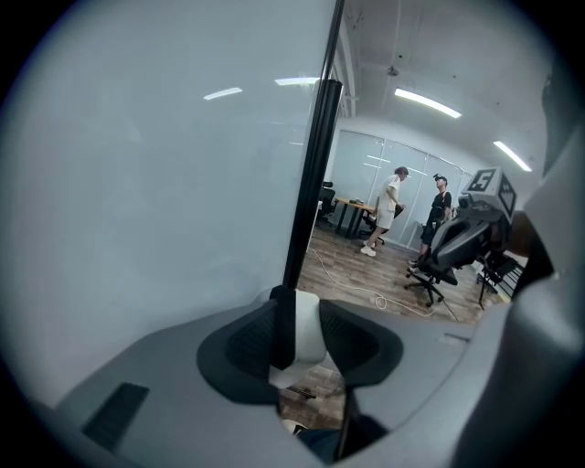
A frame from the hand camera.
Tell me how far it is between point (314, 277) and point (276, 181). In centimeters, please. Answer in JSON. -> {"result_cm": 163.4}
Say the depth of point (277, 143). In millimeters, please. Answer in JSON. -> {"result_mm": 78}
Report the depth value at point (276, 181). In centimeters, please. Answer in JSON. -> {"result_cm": 9.3}
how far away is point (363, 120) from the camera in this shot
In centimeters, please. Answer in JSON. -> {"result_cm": 264.7}
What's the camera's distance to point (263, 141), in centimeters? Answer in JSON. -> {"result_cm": 6.6}
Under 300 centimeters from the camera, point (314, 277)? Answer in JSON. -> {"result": true}
